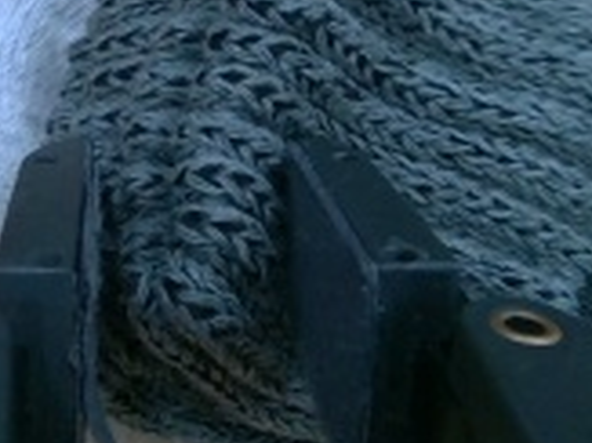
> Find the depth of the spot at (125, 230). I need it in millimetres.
98 millimetres
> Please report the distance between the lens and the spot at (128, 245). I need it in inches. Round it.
4 inches
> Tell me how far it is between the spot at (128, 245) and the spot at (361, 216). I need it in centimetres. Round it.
3 centimetres
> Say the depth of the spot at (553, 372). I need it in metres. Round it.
0.07 metres
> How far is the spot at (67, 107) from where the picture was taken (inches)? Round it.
5 inches
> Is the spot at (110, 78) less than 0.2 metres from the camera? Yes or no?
yes
